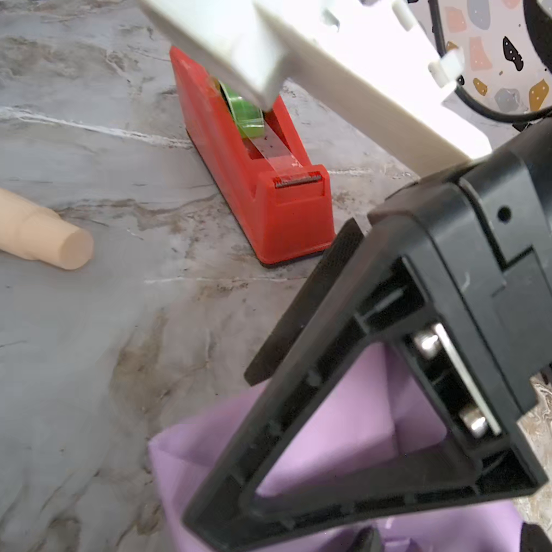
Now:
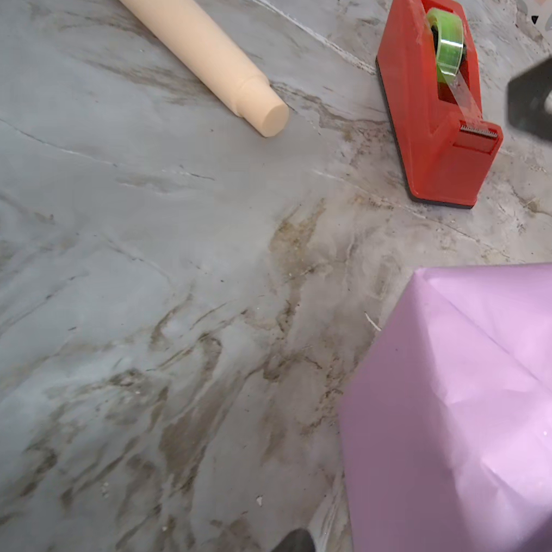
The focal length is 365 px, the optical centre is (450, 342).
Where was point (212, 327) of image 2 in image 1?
[63, 506]
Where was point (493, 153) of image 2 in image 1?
[327, 193]
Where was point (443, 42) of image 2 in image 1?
[233, 100]
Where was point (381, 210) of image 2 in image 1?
[234, 292]
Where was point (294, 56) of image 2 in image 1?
[90, 164]
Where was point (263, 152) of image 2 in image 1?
[77, 286]
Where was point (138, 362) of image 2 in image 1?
out of view
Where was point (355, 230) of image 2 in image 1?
[209, 326]
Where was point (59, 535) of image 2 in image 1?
out of view
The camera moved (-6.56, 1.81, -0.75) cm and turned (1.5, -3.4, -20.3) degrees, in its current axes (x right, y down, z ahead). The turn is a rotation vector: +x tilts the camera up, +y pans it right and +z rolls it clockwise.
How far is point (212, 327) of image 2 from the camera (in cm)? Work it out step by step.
In image 1: (63, 506)
Lens distortion: small, but non-square pixels can throw off triangulation
Estimated depth: about 19.4 cm
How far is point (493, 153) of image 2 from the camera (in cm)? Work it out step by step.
In image 1: (327, 193)
Lens distortion: small, but non-square pixels can throw off triangulation
Estimated depth: about 27.3 cm
